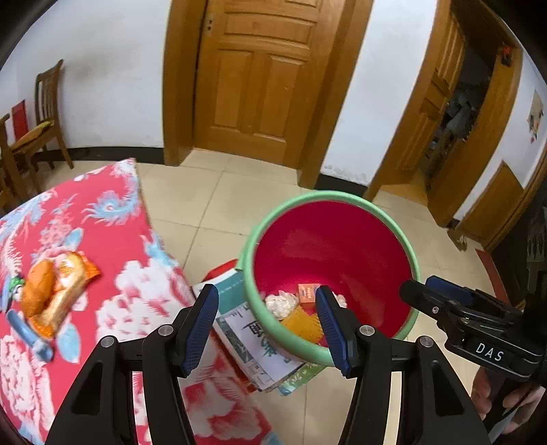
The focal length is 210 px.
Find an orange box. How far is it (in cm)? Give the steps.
Position in the image: (306, 291)
Opposite edges: (309, 283), (309, 308)
Size in pixels = 308 - 283 = 25 px
Real size ≈ 5.4 cm
Distance = focal length · real size / size in pixels = 210 · 5.4 / 25 = 45.4 cm
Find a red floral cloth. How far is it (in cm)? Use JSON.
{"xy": [95, 214], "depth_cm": 20.6}
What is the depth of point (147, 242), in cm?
19.6
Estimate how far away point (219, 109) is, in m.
1.196
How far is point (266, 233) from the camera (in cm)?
28.8
